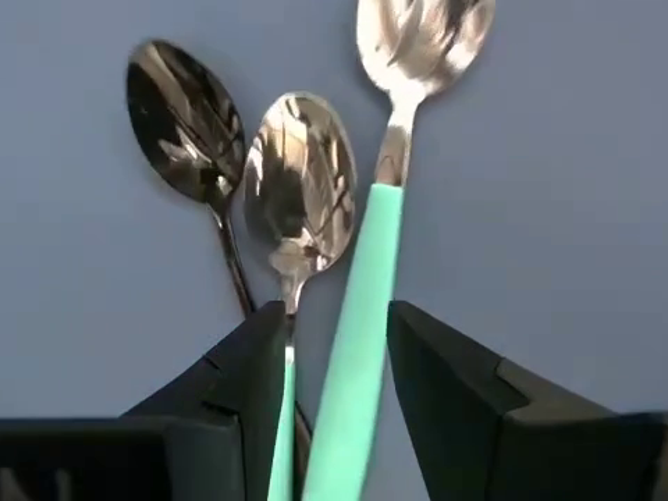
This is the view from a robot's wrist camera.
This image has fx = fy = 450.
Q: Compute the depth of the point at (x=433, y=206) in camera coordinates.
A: The camera is 15.0 centimeters from the point at (x=433, y=206).
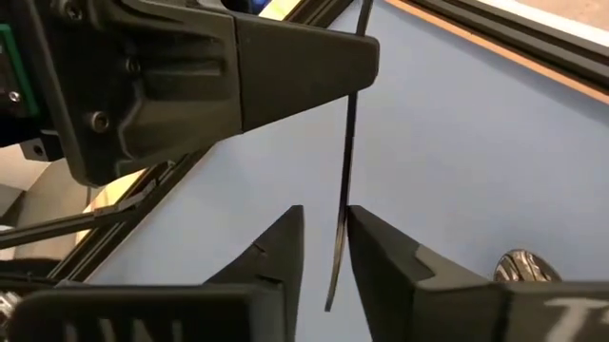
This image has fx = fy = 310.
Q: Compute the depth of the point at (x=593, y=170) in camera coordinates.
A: The camera is 20.3 centimeters from the point at (x=593, y=170).
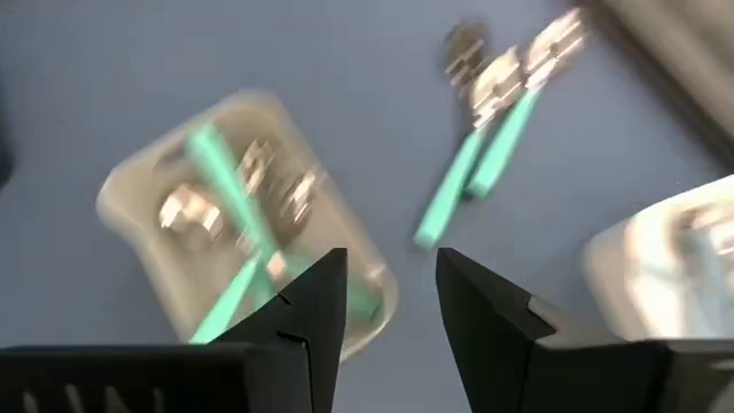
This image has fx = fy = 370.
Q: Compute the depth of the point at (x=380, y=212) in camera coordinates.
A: The camera is 33.2 centimeters from the point at (x=380, y=212).
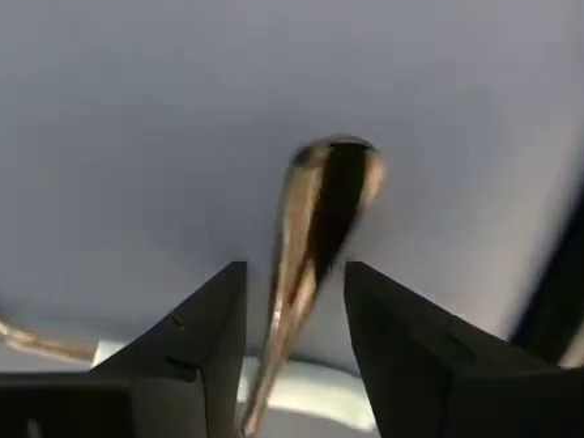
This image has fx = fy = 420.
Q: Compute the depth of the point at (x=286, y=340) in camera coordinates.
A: The camera is 11.7 centimeters from the point at (x=286, y=340).
